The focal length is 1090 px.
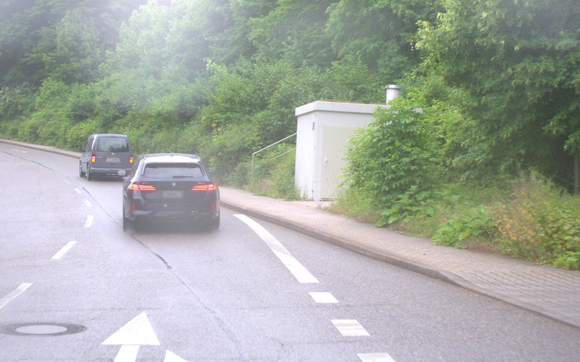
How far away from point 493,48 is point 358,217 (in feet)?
17.9

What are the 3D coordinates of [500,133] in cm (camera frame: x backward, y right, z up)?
(-1948, 376, 85)

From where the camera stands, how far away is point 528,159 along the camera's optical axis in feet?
65.9

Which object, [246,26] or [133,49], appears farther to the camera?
[133,49]

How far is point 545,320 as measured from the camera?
1076cm

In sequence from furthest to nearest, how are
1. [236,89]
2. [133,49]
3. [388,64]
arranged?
[133,49] > [236,89] > [388,64]

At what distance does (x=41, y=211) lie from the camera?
83.2 feet

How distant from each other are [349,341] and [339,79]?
95.8ft

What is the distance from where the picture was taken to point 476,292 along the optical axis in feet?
42.2

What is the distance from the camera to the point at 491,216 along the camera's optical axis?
57.3 feet

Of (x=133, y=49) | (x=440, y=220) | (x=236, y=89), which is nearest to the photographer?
(x=440, y=220)

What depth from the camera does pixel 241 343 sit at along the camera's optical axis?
367 inches

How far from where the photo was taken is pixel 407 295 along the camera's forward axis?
12.6 m

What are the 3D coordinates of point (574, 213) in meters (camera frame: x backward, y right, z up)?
(-15.85, 4.14, -0.47)

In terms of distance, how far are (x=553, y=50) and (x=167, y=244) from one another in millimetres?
7223

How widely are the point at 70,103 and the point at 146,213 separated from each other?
60808 mm

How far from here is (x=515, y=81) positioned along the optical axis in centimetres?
1873

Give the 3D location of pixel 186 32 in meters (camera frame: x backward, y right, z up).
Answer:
(-63.29, -6.04, 8.57)

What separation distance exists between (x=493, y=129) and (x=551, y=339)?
10.1 meters

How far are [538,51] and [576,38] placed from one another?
996 millimetres

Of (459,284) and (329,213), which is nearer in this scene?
(459,284)

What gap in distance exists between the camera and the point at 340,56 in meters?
46.7

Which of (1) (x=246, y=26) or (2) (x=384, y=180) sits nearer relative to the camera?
(2) (x=384, y=180)
